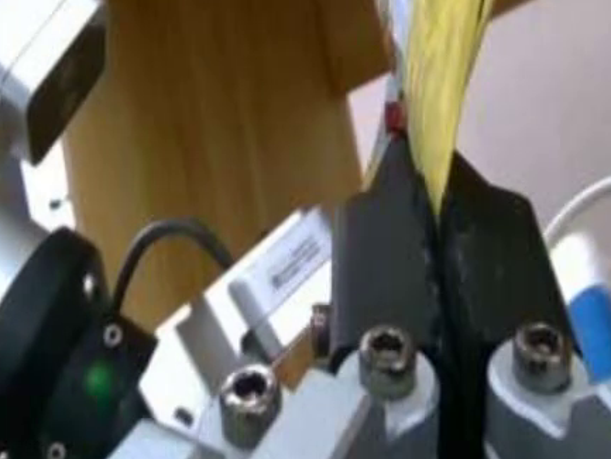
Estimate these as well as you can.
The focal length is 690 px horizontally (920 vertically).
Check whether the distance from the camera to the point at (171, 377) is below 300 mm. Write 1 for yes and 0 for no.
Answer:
1
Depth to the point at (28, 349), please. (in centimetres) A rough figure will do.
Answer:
Approximately 20 cm.
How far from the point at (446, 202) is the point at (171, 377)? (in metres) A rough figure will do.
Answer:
It comes to 0.12 m.
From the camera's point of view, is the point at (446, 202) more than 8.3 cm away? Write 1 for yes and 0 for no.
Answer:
1
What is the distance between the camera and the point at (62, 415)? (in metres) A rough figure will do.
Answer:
Around 0.21 m.
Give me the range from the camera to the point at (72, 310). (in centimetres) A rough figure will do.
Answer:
It's about 21 cm away.
